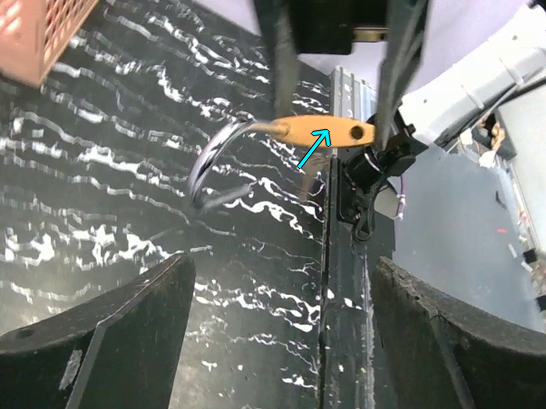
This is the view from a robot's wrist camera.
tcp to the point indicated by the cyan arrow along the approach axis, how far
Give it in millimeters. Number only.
89

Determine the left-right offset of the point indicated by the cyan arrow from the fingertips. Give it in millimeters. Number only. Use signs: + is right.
24

